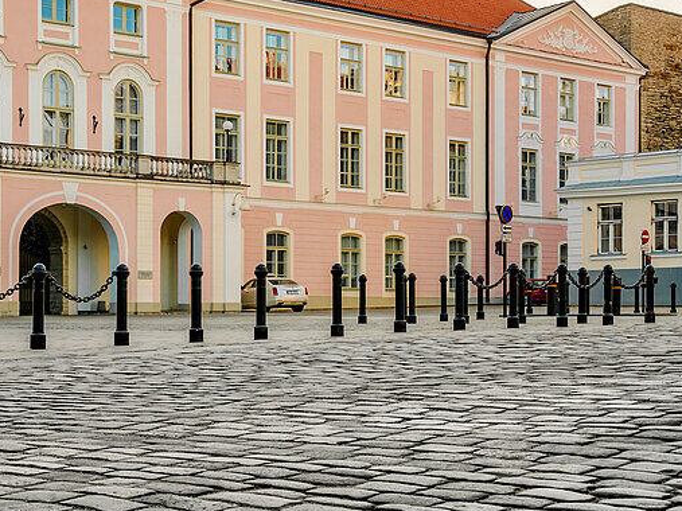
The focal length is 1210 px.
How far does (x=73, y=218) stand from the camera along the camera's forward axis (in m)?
37.4

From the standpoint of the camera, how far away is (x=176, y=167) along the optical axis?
37802mm

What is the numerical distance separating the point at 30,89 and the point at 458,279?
797 inches

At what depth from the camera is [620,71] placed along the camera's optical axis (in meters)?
56.4

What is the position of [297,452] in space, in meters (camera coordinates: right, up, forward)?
(-0.23, -1.04, 6.38)

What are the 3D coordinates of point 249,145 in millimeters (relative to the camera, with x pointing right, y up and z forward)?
(-3261, 3903, 42872)

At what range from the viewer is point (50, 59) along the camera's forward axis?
122 feet

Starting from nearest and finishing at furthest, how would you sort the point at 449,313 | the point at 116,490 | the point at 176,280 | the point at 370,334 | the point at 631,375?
the point at 116,490, the point at 631,375, the point at 370,334, the point at 449,313, the point at 176,280

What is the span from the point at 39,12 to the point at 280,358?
26.5 metres

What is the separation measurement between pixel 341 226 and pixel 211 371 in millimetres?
33991

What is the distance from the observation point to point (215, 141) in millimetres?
41985

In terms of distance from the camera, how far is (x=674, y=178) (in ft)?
139

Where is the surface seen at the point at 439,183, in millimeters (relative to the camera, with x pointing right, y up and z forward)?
(3866, 2877, 49004)

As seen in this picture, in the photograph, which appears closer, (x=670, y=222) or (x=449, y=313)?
(x=449, y=313)

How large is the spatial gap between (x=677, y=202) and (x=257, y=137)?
568 inches

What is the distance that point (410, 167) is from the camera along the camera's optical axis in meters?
48.1

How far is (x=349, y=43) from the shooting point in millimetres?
46236

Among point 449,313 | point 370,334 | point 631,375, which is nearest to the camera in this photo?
point 631,375

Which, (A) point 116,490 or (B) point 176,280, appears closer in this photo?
(A) point 116,490

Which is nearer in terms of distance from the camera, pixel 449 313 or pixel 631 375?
pixel 631 375

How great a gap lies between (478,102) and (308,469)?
4592 cm

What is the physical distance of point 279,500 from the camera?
5007 mm

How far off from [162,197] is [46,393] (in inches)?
1101
